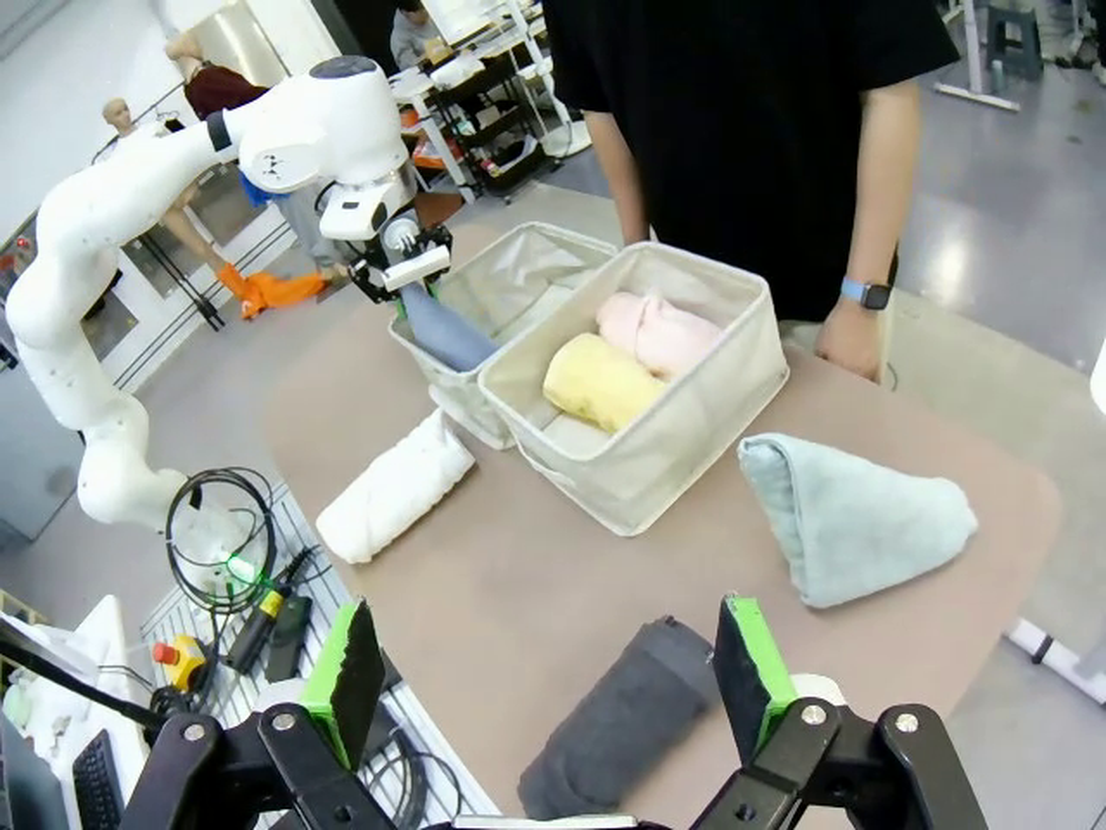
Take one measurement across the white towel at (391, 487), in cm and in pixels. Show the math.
True size ≈ 8.9 cm
Endpoints: (371, 464), (418, 518)
Apparent size = sqrt((418 - 371)^2 + (518 - 464)^2) = 72 px
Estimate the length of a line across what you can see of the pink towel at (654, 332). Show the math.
True size ≈ 8.0 cm
Endpoints: (640, 362), (670, 303)
Apparent size = sqrt((670 - 640)^2 + (362 - 303)^2) = 66 px
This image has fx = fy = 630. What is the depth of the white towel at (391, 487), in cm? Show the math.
Distance from the camera = focal length * true size / apparent size = 630 * 8.9 / 72 = 77.9 cm
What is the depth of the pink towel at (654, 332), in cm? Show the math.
Distance from the camera = focal length * true size / apparent size = 630 * 8.0 / 66 = 76.4 cm
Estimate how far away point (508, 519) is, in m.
0.731
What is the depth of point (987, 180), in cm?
197.6
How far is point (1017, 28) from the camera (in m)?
2.284
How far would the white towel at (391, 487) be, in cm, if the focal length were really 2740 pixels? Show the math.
Distance from the camera = focal length * true size / apparent size = 2740 * 8.9 / 72 = 338.7 cm
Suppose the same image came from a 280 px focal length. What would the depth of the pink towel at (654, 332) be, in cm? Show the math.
Distance from the camera = focal length * true size / apparent size = 280 * 8.0 / 66 = 33.9 cm
